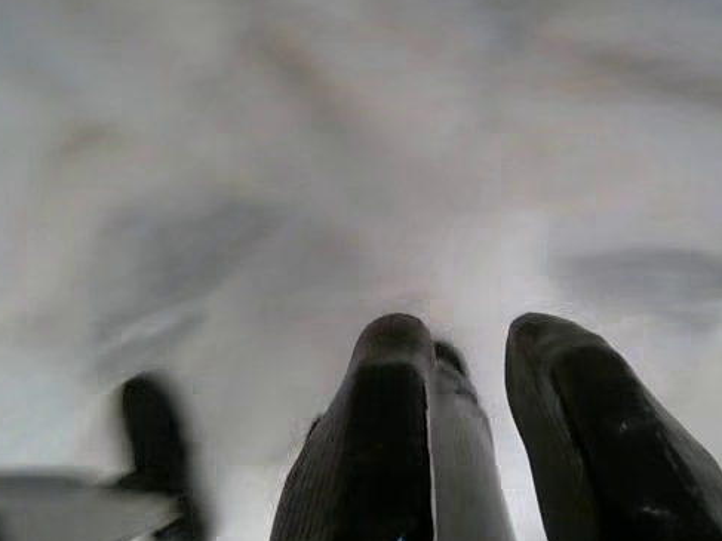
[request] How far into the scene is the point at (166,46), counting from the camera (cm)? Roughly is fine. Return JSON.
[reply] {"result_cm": 79}
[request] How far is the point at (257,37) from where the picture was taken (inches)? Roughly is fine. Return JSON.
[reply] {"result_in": 31}
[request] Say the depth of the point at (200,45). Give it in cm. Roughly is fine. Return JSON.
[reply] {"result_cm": 78}
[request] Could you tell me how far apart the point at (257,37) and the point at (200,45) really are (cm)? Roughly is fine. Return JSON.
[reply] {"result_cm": 7}
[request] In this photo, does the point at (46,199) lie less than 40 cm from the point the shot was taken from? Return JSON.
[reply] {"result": false}
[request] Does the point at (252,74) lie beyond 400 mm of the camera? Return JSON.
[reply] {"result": true}
